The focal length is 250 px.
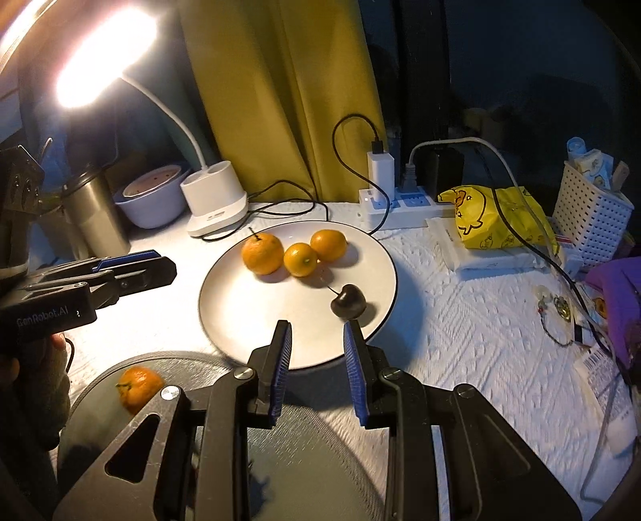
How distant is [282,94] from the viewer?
0.261 meters

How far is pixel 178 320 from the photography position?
22.2cm

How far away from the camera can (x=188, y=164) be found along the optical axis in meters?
0.359

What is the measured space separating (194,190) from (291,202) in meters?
0.156

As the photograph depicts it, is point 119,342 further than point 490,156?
No

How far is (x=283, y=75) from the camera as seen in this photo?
9.68 inches

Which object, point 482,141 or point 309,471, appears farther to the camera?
point 482,141

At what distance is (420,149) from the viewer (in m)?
0.267

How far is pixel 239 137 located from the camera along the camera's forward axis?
0.324 metres

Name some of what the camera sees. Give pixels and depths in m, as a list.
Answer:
- plate (224, 321): 0.205 m
- dark cherry (348, 301): 0.190 m

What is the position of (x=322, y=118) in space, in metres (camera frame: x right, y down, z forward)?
(0.006, -0.187, 0.282)

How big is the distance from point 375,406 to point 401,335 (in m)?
0.128

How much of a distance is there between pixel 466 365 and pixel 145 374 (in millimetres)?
246

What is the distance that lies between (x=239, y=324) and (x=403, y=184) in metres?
0.266

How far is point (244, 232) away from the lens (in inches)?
13.19

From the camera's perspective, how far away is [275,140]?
31.3cm

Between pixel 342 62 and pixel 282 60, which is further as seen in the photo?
pixel 282 60

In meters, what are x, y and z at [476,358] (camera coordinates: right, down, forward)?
(0.126, 0.077, 0.154)
